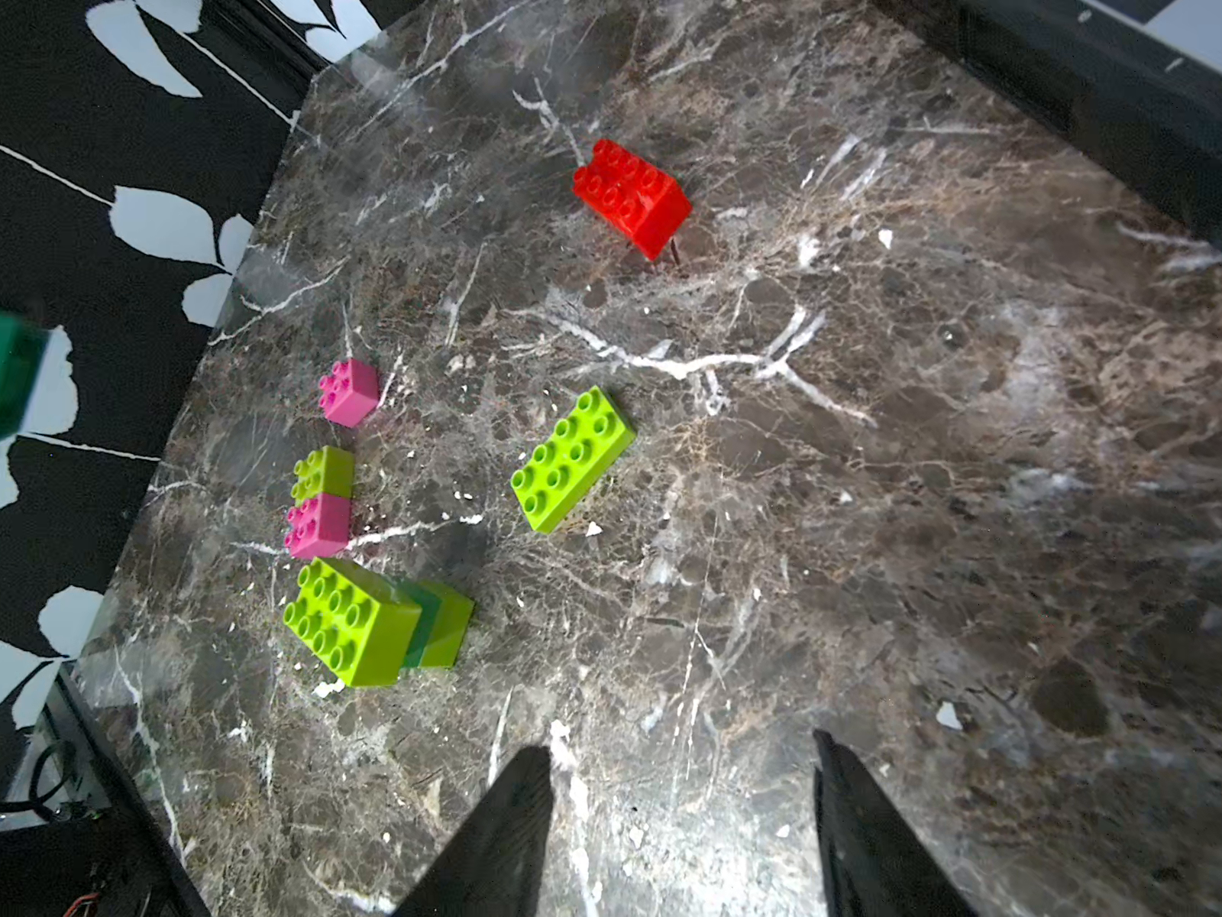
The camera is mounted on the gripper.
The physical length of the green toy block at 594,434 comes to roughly 6 cm.
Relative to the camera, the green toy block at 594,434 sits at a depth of 23 cm.
